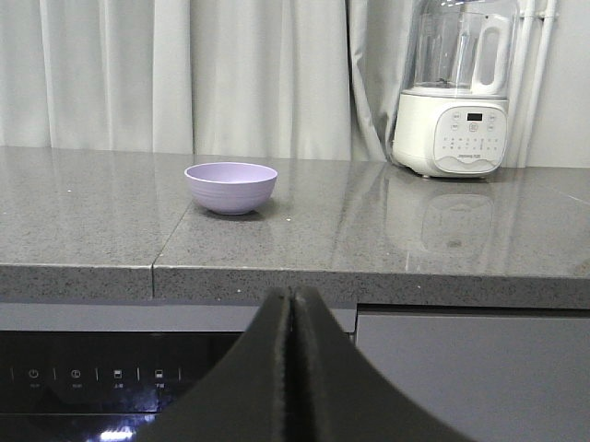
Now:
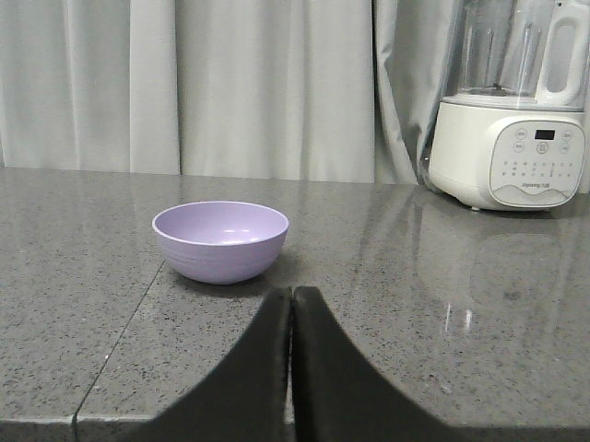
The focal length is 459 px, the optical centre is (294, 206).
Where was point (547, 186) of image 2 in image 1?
[478, 157]
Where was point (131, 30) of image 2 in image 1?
[155, 38]
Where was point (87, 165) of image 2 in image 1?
[117, 146]
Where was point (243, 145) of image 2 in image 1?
[244, 129]
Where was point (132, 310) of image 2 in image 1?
[174, 225]
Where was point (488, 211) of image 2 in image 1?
[435, 178]
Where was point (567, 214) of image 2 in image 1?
[499, 180]
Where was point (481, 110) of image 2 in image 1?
[428, 98]
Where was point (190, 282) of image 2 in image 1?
[209, 212]
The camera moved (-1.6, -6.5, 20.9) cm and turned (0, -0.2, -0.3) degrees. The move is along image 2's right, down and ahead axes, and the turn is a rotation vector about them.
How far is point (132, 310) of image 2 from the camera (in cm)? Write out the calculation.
Match in image 1: (174, 225)
Lens distortion: small
Corrected for the turn = (174, 225) rotated by (0, 0.2, 0.3) degrees = (176, 224)
Shift in y = 224 − 310 = -86 px
Pixels from centre = 224 − 206 = 18 px
Depth = (focal length × move down − pixels from centre × move ahead) / shift = (459 × (-6.5) − 18 × 20.9) / (-86) = (-2983.5 − 376.2) / (-86) = -3359.7 / (-86) = 39.1 cm
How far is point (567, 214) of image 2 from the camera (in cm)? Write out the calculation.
Match in image 1: (499, 180)
Lens distortion: small
Corrected for the turn = (499, 180) rotated by (0, 0.2, 0.3) degrees = (501, 181)
Shift in x = 501 − 567 = -66 px
Pixels from centre = 501 − 294 = 207 px
Depth = (focal length × move right − pixels from centre × move ahead) / shift = (459 × (-1.6) − 207 × 20.9) / (-66) = (-734.4 − 4326.3) / (-66) = -5060.7 / (-66) = 76.7 cm
